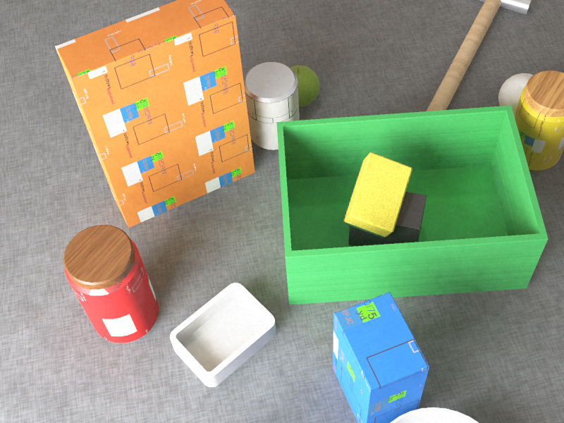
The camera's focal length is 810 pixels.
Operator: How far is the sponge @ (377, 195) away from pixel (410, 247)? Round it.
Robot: I get 9 centimeters.
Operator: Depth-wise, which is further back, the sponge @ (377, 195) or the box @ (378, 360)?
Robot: The sponge, I'd say.
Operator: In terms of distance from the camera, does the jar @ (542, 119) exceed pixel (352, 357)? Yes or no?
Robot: yes
